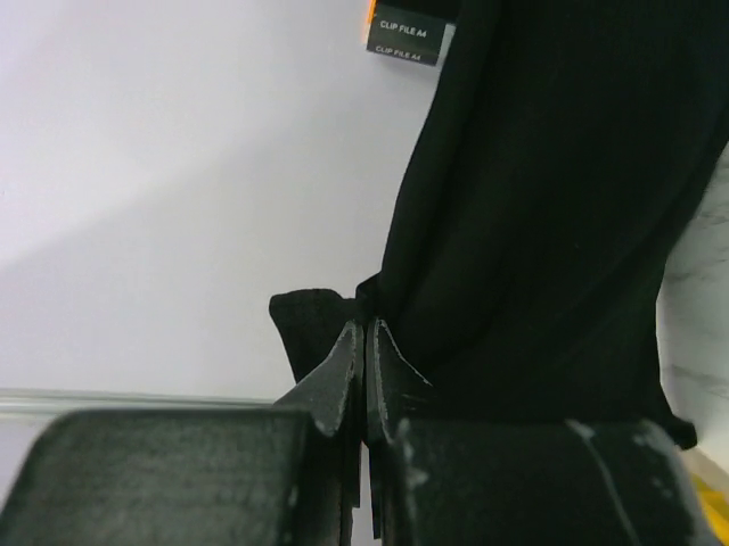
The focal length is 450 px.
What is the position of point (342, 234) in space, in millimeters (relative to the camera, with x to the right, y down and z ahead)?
(-39, -55, 615)

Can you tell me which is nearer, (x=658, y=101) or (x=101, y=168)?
(x=658, y=101)

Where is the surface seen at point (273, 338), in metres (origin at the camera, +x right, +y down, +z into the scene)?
(-0.140, 0.092, 0.645)

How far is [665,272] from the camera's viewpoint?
46.2 centimetres

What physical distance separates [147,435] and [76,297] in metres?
0.629

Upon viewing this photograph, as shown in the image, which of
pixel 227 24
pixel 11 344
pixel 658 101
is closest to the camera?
pixel 658 101

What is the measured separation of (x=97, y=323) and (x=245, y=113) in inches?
12.97

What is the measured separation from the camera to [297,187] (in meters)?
0.573

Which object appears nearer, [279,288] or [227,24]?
[227,24]

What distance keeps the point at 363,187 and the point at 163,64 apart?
271 millimetres

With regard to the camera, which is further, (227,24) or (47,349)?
(47,349)

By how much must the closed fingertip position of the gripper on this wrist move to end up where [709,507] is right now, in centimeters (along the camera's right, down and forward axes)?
(27.0, 16.7, 20.2)

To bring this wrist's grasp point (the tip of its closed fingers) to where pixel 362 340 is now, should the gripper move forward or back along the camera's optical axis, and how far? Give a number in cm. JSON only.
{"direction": "back", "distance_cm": 2.6}

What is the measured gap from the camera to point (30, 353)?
1.844ft

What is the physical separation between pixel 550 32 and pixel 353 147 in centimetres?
40.8

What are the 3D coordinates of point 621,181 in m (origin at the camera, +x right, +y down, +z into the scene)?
(0.122, -0.046, 0.216)

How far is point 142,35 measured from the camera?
1.559ft

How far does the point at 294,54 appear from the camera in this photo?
1.685 feet

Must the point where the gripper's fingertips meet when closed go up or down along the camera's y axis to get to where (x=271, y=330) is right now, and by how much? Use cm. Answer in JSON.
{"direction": "down", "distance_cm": 6.1}

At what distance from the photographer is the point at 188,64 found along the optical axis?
0.493 m

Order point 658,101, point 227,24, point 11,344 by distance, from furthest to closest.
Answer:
point 11,344
point 227,24
point 658,101

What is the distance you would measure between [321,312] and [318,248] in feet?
1.512

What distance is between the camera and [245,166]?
0.546 metres

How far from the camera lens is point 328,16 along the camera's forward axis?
1.672 ft

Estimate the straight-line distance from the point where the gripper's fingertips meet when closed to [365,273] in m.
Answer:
0.499

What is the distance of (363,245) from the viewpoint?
2.065 feet

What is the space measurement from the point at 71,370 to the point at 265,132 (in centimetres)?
40.4
